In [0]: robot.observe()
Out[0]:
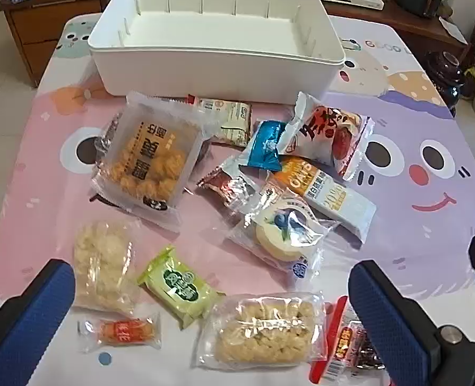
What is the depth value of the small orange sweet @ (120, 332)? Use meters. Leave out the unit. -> 0.244
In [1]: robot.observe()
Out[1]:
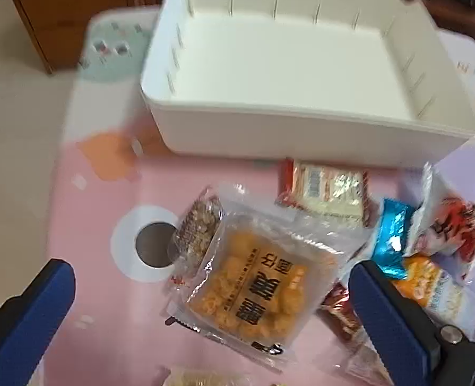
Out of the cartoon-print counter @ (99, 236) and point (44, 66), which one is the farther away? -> point (44, 66)
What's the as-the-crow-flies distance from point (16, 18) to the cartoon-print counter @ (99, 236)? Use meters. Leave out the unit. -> 1.838
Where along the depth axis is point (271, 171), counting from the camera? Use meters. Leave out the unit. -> 0.305
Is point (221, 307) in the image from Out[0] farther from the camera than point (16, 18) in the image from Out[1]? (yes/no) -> no
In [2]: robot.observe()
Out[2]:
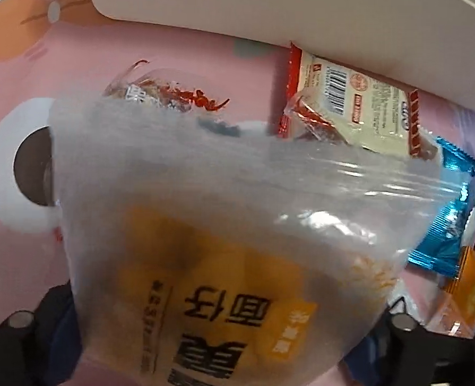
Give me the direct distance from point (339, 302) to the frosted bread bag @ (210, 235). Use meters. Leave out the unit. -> 0.034
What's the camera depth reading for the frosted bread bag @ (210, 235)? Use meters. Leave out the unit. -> 0.070
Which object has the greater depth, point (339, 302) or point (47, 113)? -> point (47, 113)
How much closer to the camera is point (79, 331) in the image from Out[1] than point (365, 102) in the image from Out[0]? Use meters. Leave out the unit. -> 0.209
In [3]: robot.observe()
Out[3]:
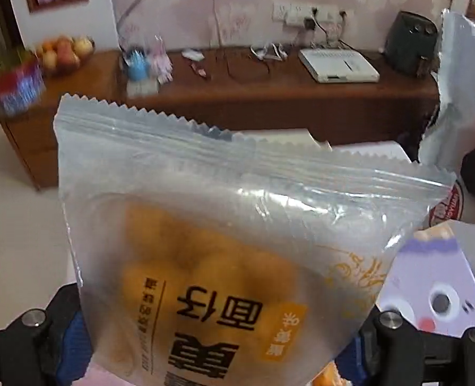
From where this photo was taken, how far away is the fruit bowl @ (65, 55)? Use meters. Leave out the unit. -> 1.046
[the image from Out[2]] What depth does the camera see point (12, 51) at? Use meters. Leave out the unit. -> 0.152
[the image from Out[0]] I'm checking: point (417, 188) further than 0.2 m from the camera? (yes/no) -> yes
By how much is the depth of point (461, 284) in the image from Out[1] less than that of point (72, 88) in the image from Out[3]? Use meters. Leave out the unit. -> 0.797
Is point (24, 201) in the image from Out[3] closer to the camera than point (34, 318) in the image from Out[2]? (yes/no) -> no
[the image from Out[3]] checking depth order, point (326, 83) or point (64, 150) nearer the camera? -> point (64, 150)
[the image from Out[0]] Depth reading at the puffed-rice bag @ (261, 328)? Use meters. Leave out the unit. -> 0.253
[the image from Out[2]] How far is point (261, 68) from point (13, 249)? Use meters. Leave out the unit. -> 0.163
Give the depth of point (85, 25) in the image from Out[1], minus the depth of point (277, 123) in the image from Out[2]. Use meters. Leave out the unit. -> 0.789
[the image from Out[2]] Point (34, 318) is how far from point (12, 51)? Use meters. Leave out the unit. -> 0.167
